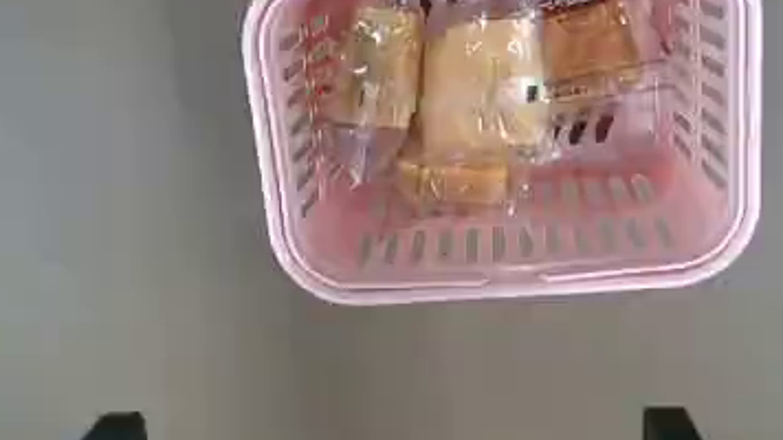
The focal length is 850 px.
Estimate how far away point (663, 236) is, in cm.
51.6
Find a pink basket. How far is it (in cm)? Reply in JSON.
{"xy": [649, 205], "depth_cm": 55.5}
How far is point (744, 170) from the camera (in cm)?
46.2
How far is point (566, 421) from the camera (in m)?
0.68
